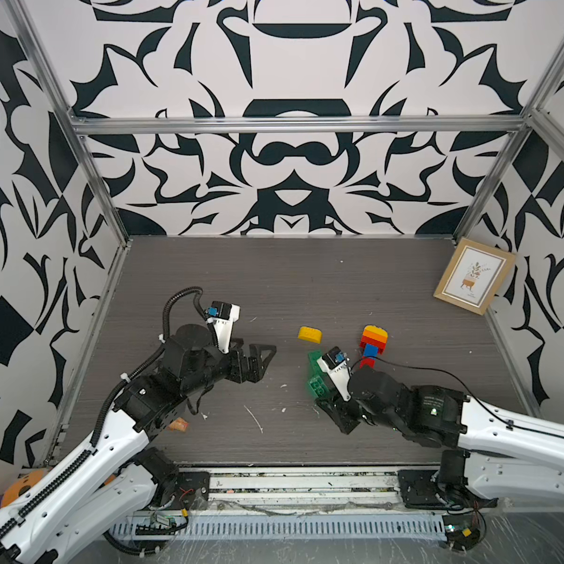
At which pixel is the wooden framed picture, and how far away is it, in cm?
(476, 271), 100.9 cm
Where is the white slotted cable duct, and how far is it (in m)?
(409, 525), 0.722 m
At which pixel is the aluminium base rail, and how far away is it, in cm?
(232, 489), 76.6 cm
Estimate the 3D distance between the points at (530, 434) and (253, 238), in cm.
94.8
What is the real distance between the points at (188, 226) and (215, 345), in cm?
71.8
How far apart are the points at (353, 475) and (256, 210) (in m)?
0.805
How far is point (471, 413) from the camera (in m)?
0.510
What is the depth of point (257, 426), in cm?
84.6
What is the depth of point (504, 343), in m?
1.038
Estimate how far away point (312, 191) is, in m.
1.139
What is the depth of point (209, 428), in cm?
84.3
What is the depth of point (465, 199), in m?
1.151
